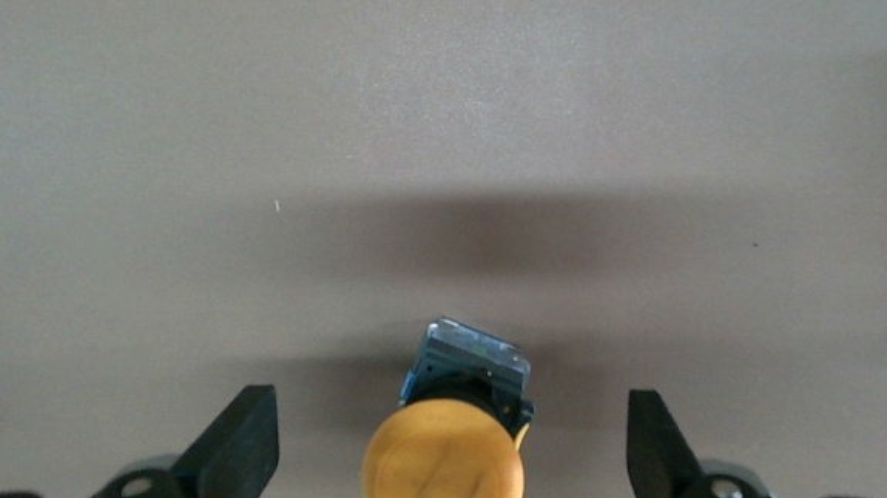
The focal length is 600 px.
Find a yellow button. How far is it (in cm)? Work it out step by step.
Pixel: (443, 474)
Edge pixels: (363, 477), (522, 477)
Span in pixels = 522 − 363 = 159 px
Physical span ≈ 3.7 cm
Distance = focal length × physical span ÷ span in pixels = 600 × 3.7 ÷ 159 = 14.0 cm
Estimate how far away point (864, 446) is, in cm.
21.4
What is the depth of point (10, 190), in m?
0.216
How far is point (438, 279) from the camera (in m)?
0.215
